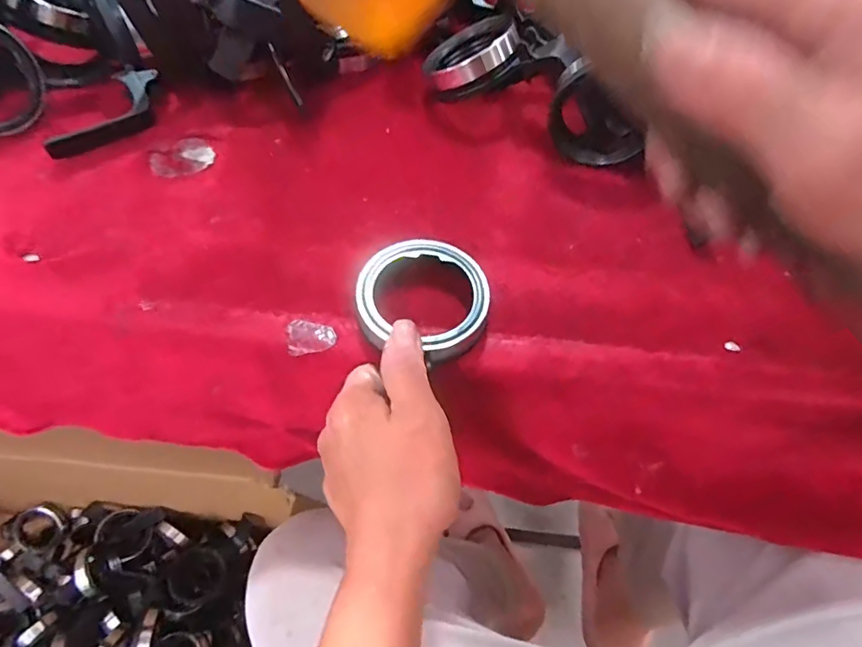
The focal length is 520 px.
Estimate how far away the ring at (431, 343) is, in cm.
28.1
